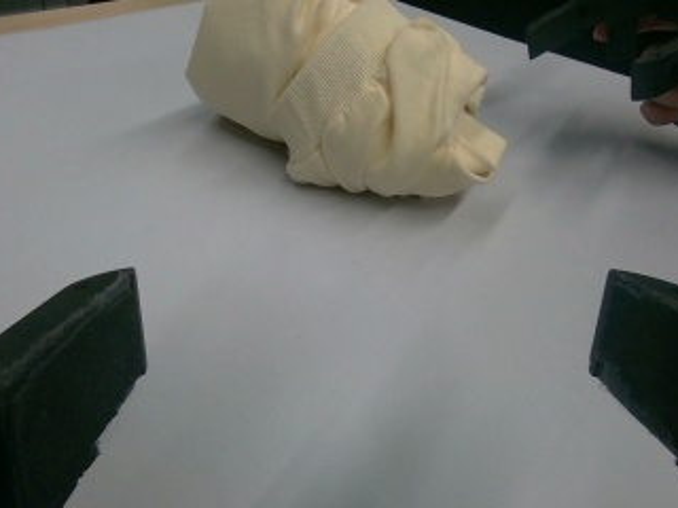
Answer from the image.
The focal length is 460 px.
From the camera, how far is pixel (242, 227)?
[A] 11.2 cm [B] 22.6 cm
B
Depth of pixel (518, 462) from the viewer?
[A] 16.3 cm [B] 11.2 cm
A
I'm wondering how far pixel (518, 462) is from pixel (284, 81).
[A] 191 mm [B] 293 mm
A
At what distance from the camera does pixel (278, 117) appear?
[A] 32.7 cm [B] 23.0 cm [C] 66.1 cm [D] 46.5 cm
B
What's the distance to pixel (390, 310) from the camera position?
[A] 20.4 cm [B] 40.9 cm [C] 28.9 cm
A
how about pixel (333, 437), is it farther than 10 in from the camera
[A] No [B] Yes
A
